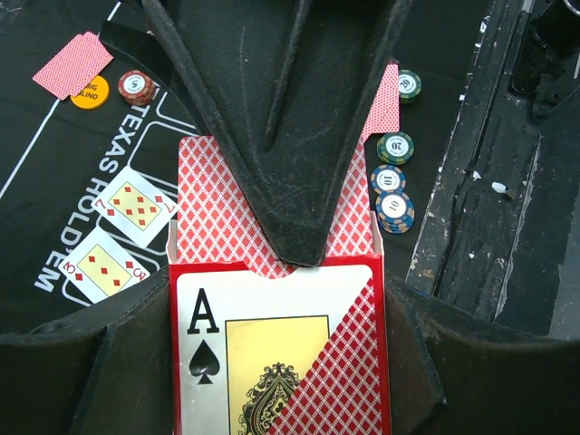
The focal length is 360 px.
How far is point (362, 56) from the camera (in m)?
0.09
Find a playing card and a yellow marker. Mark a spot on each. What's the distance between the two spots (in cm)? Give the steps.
Playing card: pixel (130, 203), depth ≈ 41.2 cm
Yellow marker: pixel (93, 95), depth ≈ 44.7 cm
Offset in the image plane ≈ 15.2 cm
Depth offset = 44.7 - 41.2 = 3.5 cm
Total distance = √(offset in the image plane² + depth offset²) = √(15.2² + 3.5²) = 15.6 cm
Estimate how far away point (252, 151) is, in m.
0.10
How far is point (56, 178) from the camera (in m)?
0.42
